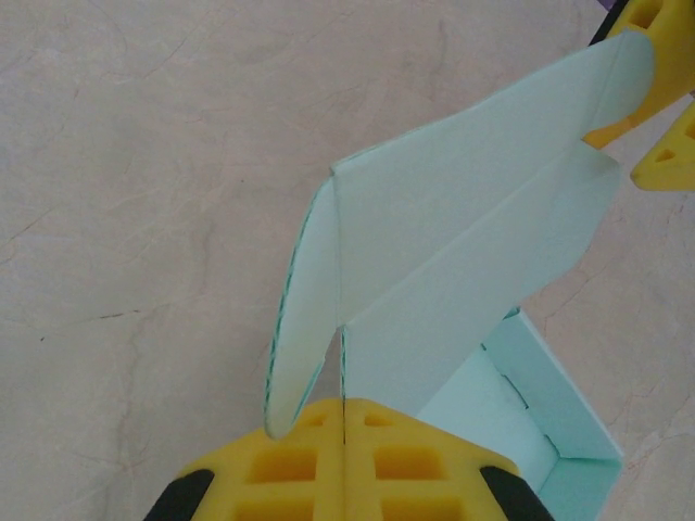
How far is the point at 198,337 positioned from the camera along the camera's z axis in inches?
8.44

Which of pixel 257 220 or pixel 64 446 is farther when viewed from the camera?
pixel 257 220

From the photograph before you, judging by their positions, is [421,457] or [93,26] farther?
[93,26]

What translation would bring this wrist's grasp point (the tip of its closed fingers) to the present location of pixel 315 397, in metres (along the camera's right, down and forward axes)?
(-0.014, 0.037, 0.132)

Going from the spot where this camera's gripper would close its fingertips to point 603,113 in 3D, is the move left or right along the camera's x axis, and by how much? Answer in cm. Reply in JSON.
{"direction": "right", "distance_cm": 10.7}

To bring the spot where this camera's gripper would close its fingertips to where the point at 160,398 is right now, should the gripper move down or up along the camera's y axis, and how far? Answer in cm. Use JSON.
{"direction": "down", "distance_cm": 2.9}

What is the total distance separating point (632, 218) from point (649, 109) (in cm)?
23.0

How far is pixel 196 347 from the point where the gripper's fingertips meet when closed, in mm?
140

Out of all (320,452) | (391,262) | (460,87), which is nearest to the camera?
(320,452)

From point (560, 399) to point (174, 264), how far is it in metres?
0.23

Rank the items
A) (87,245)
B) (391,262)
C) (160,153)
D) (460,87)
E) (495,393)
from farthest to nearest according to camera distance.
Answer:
1. (460,87)
2. (495,393)
3. (160,153)
4. (87,245)
5. (391,262)

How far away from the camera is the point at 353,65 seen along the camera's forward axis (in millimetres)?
315

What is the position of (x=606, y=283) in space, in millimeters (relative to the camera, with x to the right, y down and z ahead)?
(210, 17, 335)

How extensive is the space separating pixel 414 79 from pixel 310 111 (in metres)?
0.10

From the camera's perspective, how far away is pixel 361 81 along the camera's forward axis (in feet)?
1.02

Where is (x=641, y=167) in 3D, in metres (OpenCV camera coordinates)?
(0.117, -0.037, 0.164)

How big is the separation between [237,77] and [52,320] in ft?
0.59

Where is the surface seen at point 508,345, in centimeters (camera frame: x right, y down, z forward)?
(10.0, 5.0, 25.4)

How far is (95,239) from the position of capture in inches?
8.34

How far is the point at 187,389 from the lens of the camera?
20.5 cm

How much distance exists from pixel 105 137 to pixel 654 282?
1.386 feet

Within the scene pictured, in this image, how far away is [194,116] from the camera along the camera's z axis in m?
0.25

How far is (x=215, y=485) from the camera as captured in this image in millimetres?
59

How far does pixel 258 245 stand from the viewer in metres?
0.24

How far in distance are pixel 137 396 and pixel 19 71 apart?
0.18 metres

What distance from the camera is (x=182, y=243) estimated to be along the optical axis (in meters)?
0.23
